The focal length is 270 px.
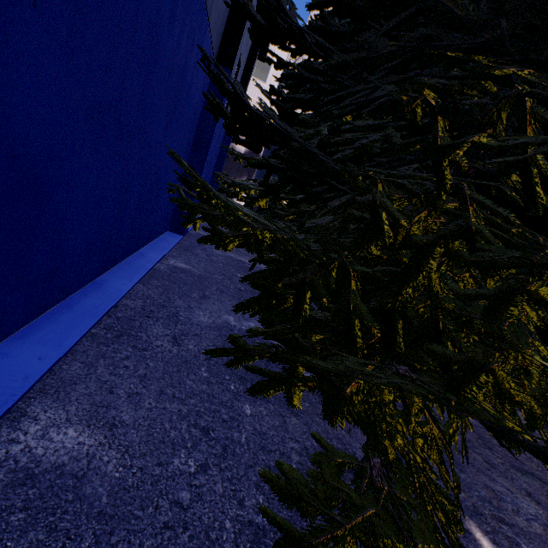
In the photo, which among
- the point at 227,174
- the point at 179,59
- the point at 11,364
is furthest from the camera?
the point at 227,174

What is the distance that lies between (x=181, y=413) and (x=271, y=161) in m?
3.04

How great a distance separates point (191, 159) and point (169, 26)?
454 centimetres

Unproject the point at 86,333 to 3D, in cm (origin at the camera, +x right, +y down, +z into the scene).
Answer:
(-210, 67, 308)

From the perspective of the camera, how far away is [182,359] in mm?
3277

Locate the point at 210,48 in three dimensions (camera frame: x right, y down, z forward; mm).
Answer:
(-1550, -5481, 6656)

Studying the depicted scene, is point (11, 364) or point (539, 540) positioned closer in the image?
point (11, 364)

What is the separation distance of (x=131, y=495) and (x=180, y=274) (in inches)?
173

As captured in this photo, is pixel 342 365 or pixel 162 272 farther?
pixel 162 272

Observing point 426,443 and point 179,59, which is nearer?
point 426,443

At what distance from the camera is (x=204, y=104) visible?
796cm

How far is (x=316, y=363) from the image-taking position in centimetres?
148

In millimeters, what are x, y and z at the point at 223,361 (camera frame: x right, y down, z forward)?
(-644, 1129, 3523)

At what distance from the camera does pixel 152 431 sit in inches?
89.8

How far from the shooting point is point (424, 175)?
2916 millimetres

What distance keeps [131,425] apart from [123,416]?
111mm

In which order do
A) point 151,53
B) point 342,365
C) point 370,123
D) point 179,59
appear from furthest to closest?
point 179,59 > point 151,53 > point 370,123 > point 342,365

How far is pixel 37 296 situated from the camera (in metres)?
2.82

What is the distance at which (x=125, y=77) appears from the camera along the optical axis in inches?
124

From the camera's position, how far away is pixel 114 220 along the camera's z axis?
4184mm

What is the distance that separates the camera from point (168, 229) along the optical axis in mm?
8781

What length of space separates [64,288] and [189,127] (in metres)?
5.57

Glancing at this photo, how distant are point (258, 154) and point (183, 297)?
2293 cm
